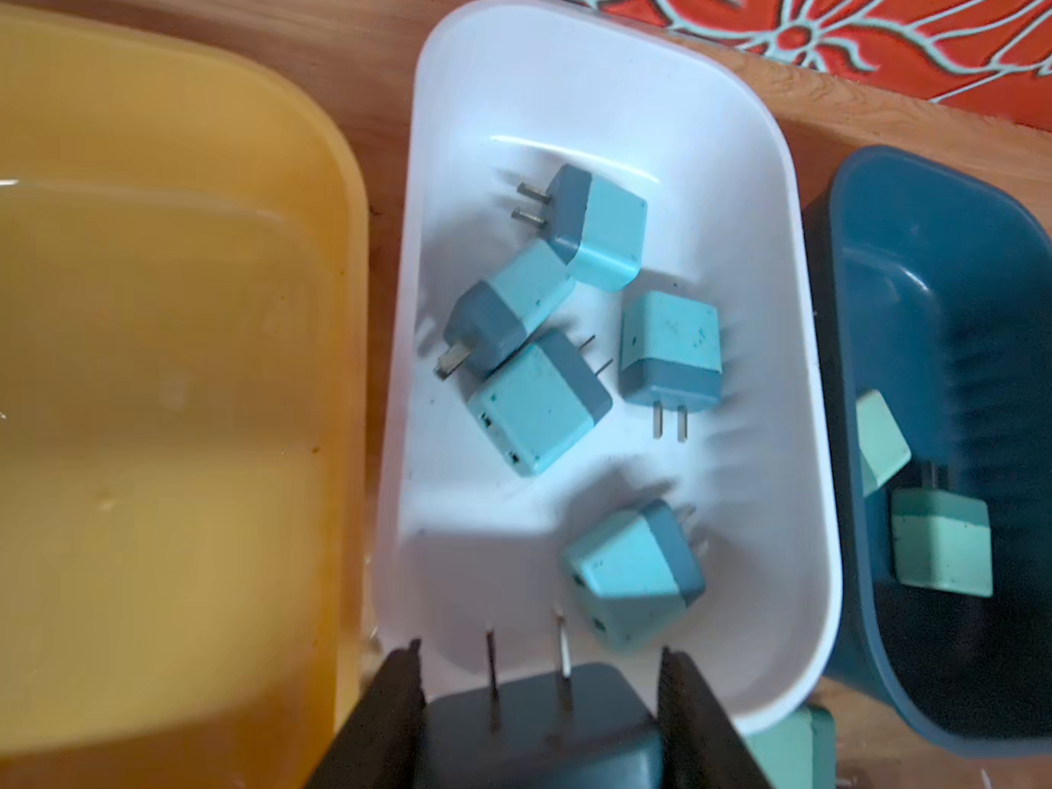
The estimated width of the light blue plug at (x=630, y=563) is 0.049 meters.
